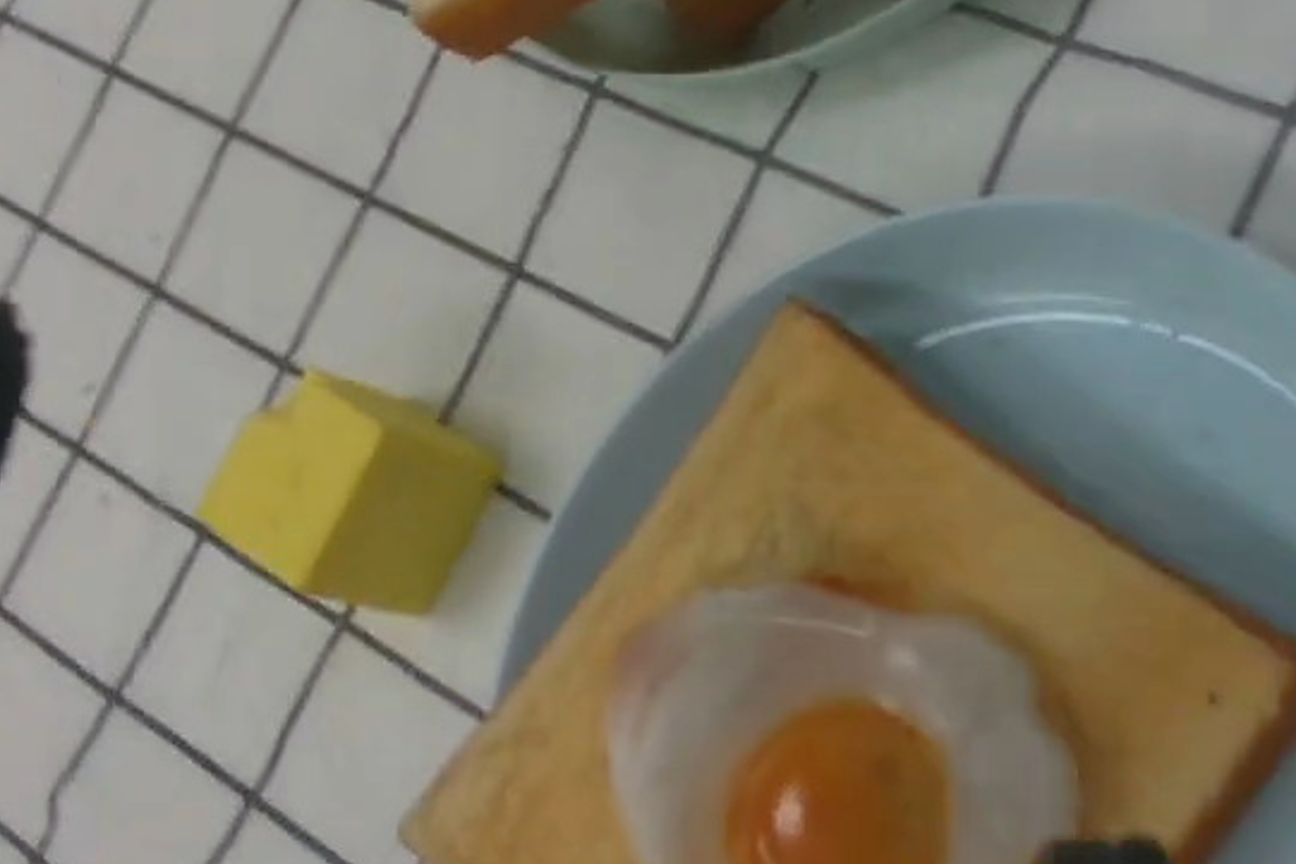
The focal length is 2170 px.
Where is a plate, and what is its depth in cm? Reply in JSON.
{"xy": [1143, 362], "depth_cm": 35.9}
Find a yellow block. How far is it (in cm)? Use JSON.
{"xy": [346, 501], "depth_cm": 40.5}
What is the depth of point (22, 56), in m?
0.55
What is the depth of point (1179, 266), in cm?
35.1
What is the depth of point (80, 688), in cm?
48.4
